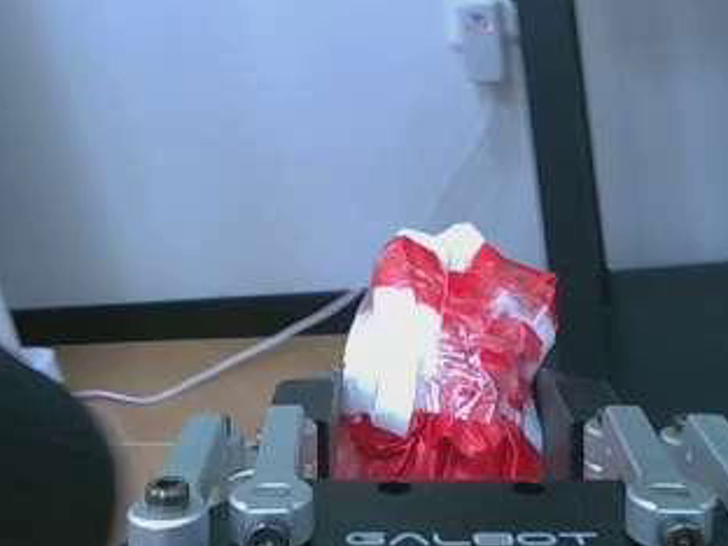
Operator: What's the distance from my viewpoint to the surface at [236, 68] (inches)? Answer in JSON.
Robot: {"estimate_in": 42.2}
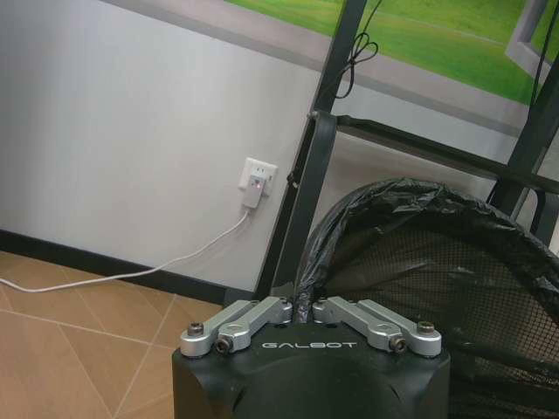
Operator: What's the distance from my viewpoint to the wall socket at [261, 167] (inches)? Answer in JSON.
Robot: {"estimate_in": 35.4}
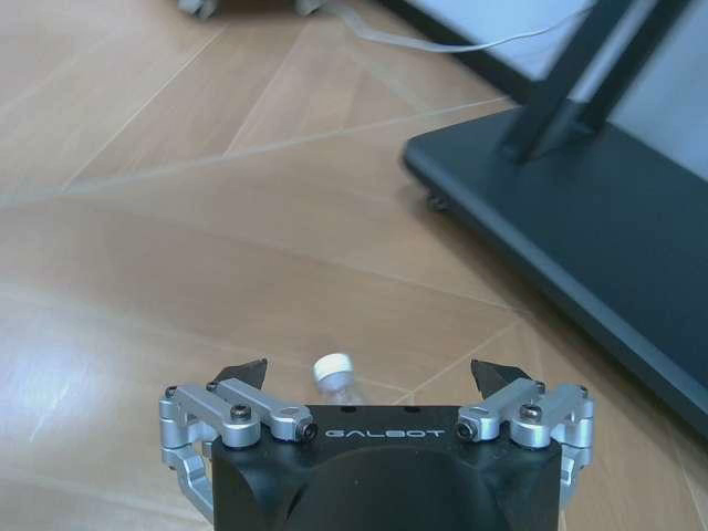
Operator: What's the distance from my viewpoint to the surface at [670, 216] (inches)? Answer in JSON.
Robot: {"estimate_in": 22.3}
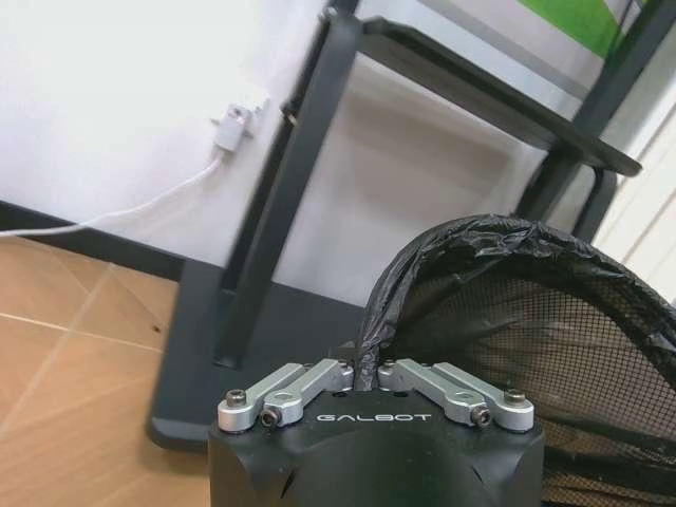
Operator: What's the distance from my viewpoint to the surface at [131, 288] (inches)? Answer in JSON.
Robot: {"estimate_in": 31.6}
